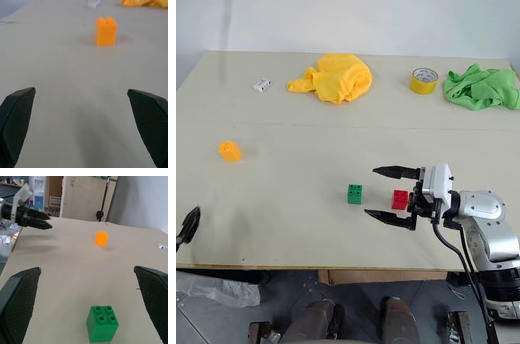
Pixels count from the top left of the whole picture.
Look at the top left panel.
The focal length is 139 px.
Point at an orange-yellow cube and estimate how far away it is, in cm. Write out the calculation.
Location: (106, 31)
Edge pixels: (105, 18), (105, 45)
Size in the image = 45 - 18 = 27 px
Physical size: about 4.8 cm
Depth = focal length * physical size / size in the image = 139 * 4.8 / 27 = 24.7 cm
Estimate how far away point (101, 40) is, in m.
0.250
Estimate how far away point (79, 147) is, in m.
0.113
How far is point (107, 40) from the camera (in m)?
0.250
